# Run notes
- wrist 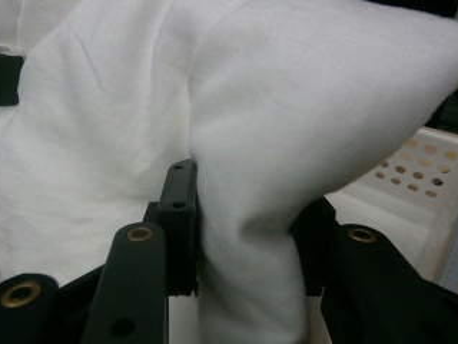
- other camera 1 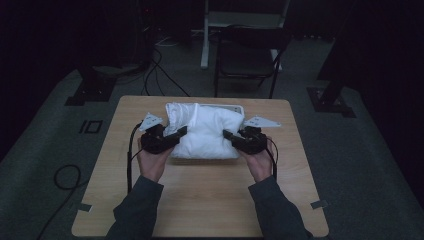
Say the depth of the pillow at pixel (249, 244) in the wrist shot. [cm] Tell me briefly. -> I'd estimate 7.3 centimetres.
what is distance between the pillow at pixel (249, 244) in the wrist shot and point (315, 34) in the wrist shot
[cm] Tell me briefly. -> ~4.7 centimetres
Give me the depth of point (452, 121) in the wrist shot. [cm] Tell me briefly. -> Roughly 106.9 centimetres.
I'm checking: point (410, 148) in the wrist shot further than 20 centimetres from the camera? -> Yes
